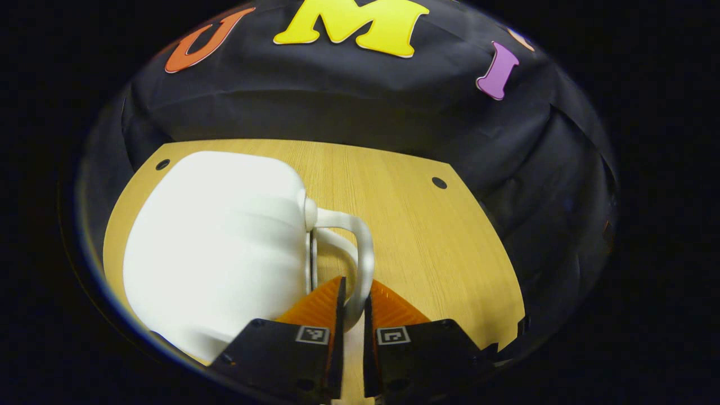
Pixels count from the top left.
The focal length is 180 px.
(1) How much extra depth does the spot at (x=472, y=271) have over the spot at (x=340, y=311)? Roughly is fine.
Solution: 24 centimeters.
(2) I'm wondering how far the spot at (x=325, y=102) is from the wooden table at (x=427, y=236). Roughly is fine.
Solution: 45 centimeters.
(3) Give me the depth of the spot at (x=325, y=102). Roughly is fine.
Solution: 38 centimeters.
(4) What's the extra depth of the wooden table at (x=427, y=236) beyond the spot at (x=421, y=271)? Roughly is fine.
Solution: 6 centimeters.
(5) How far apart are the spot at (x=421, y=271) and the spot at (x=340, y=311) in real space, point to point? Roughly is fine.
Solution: 26 centimeters.
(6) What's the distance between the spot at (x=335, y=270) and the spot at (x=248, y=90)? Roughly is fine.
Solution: 51 centimeters.
